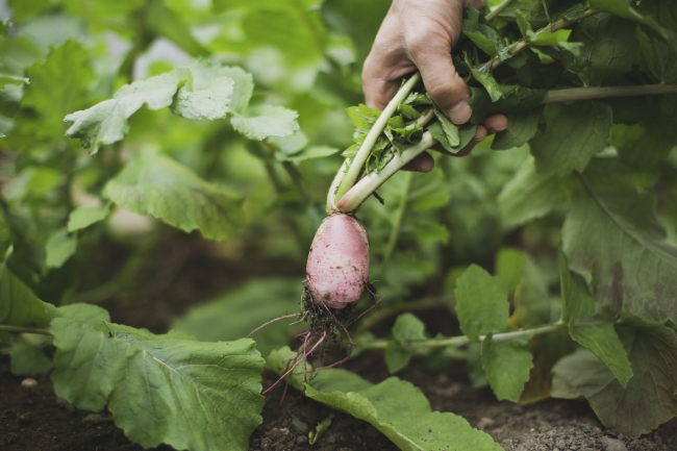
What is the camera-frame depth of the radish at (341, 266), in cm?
69.3
